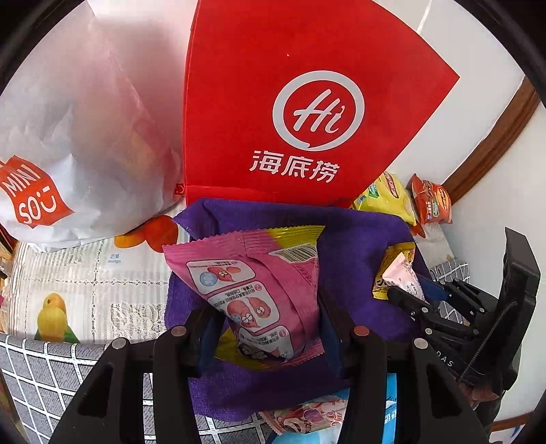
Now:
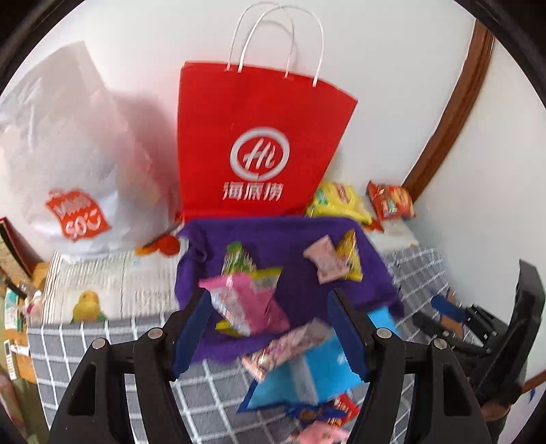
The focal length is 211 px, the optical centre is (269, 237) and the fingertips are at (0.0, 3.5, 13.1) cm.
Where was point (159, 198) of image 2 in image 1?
[151, 163]
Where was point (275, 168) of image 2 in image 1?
[339, 136]
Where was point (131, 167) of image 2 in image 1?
[105, 116]
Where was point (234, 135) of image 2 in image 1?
[287, 73]
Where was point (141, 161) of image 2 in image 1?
[125, 107]
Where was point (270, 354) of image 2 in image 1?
[303, 419]
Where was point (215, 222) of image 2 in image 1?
[233, 204]
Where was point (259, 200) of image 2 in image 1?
[301, 181]
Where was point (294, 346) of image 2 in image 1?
[333, 416]
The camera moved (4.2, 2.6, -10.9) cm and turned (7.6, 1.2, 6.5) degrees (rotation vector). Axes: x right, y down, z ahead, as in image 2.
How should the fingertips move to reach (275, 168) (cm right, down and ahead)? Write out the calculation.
Same point in image 1: (339, 136)
Lens distortion: too large to triangulate
Estimated depth: about 30.0 cm
Right of the camera: about 1.0 cm
Down from the camera: about -10.2 cm
From the fingertips = (right, down, depth) - fingertips = (1.0, -10.2, 30.0) - (0.0, 3.5, 13.1) = (1.0, -13.7, 16.9) cm
Between the fingers? no
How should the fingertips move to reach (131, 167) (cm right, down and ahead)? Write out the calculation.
Same point in image 1: (105, 116)
Lens distortion: too large to triangulate
Estimated depth: about 21.4 cm
Right of the camera: about -17.4 cm
Down from the camera: about -8.9 cm
From the fingertips = (right, down, depth) - fingertips = (-17.4, -8.9, 21.4) - (0.0, 3.5, 13.1) = (-17.4, -12.4, 8.3) cm
Between the fingers? no
